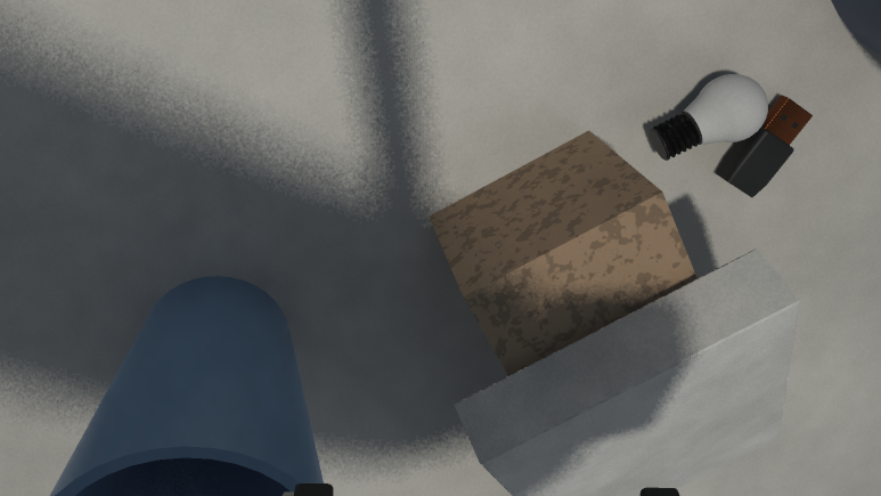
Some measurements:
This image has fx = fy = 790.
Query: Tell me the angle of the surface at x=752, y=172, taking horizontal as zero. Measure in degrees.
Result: About 1 degree
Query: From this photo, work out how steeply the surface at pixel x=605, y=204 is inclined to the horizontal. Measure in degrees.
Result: About 90 degrees
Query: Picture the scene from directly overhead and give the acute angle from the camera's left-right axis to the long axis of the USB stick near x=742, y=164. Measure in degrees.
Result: About 57 degrees
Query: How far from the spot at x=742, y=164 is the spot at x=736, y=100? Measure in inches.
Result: About 1.1in
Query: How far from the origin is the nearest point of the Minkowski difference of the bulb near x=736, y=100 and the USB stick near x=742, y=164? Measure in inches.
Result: About 0.2in
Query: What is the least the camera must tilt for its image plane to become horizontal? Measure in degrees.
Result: About 28 degrees
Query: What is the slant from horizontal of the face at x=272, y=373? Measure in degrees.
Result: About 84 degrees
